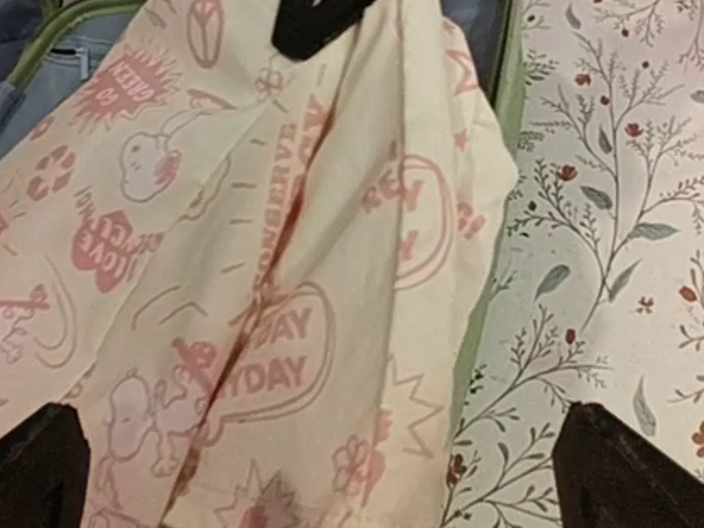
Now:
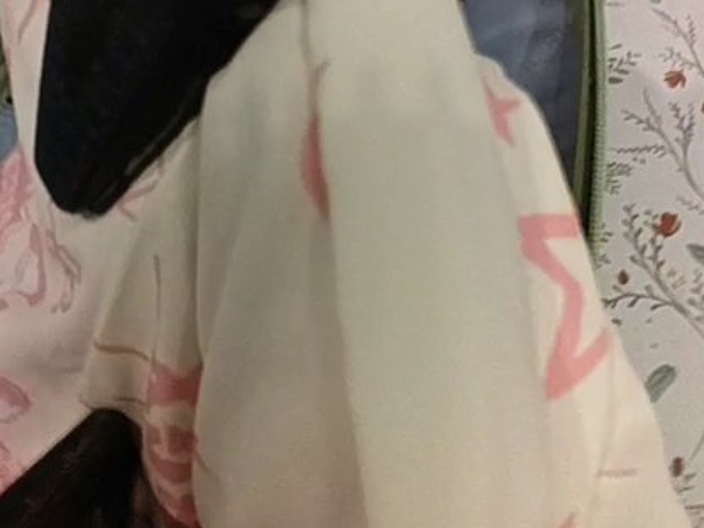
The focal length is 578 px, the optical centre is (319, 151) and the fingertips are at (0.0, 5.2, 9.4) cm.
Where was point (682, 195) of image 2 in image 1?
[580, 154]
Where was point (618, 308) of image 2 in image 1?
[527, 226]
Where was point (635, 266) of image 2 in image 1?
[541, 199]
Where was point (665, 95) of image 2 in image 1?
[574, 89]
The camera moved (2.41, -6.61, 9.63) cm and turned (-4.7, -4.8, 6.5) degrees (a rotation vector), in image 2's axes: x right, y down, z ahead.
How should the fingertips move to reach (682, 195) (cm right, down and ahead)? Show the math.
Same point in image 1: (580, 154)
Lens distortion: too large to triangulate
Depth ≈ 23.0 cm
Right of the camera ≈ 16.7 cm
Down from the camera ≈ 2.0 cm
Offset = (right, down, depth) - fingertips = (16.7, 2.0, 23.0) - (0.0, 5.2, 9.4) = (16.7, -3.2, 13.6) cm
Between the fingers? no
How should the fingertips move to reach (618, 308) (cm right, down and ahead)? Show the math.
Same point in image 1: (527, 226)
Lens distortion: too large to triangulate
Depth ≈ 22.1 cm
Right of the camera ≈ 12.9 cm
Down from the camera ≈ 6.8 cm
Offset = (right, down, depth) - fingertips = (12.9, 6.8, 22.1) - (0.0, 5.2, 9.4) = (12.9, 1.6, 12.7) cm
Between the fingers? no
